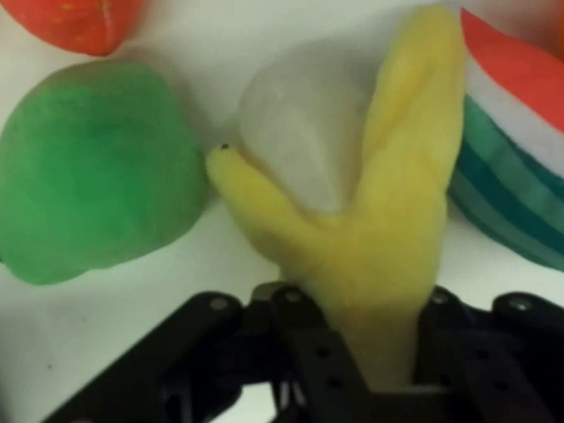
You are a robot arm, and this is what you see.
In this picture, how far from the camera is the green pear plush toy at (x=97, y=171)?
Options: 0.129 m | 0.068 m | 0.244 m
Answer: 0.129 m
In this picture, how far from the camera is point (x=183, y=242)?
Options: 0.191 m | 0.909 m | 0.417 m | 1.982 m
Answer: 0.191 m
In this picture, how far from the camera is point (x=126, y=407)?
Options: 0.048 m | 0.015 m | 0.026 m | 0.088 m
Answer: 0.088 m
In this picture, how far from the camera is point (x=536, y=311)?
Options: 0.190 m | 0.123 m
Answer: 0.123 m
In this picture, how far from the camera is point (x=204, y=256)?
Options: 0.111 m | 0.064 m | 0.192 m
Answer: 0.192 m
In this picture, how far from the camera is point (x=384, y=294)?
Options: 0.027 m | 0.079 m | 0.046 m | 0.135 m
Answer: 0.135 m
